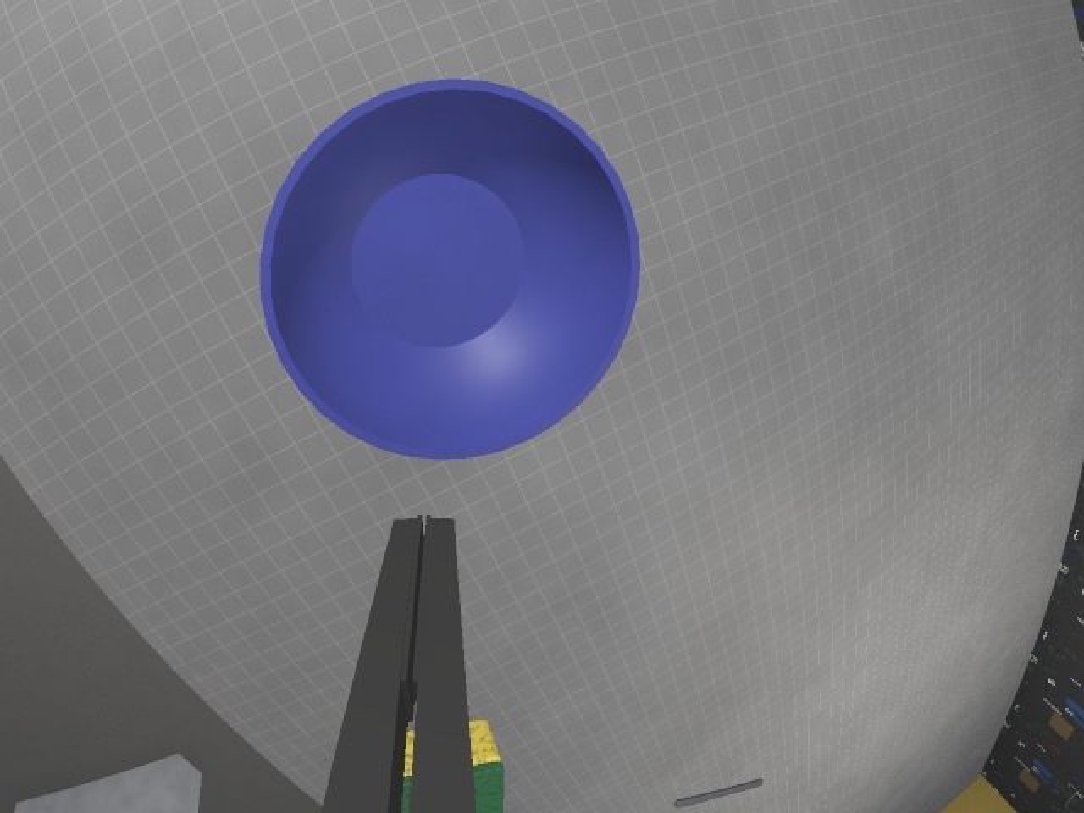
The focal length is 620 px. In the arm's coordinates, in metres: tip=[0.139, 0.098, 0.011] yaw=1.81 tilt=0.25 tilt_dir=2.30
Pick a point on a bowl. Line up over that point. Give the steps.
Bowl: at (449, 270)
Going straight down, the gripper lands at: (380, 380)
Error right in the picture ≈ 0.026 m
Error up in the picture ≈ 0.033 m
Picture right, in the arm's axes = (cos(yaw), sin(yaw)) = (cos(1.81), sin(1.81)) = (-0.237, 0.972)
Picture up, in the arm's axes = (-sin(yaw), cos(yaw)) = (-0.972, -0.237)
Move = error right * picture right + error up * picture up = 0.026 * (-0.237, 0.972) + 0.033 * (-0.972, -0.237) = (-0.038, 0.017) m
Goal = tip + move = (0.139, 0.098) + (-0.038, 0.017) = (0.101, 0.115) m
Length of the move = sqrt((-0.038)^2 + 0.017^2) = 0.042 m
Lined up before the move (within 0.02 m)? 0.042 >= 0.02, so no
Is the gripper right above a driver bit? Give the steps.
Driver bit: at (717, 793)
Going straight down, the gripper lands at: (380, 380)
Error right in the picture ≈ 0.216 m
Error up in the picture ≈ -0.346 m
Picture right, in the arm's axes = (cos(yaw), sin(yaw)) = (cos(1.81), sin(1.81)) = (-0.237, 0.972)
Picture up, in the arm's axes = (-sin(yaw), cos(yaw)) = (-0.972, -0.237)
Move = error right * picture right + error up * picture up = 0.216 * (-0.237, 0.972) + (-0.346) * (-0.972, -0.237) = (0.285, 0.292) m
Goal = tip + move = (0.139, 0.098) + (0.285, 0.292) = (0.424, 0.390) m
Length of the move = sqrt(0.285^2 + 0.292^2) = 0.408 m
Lined up (within 0.02 m)? 0.408 >= 0.02, so no
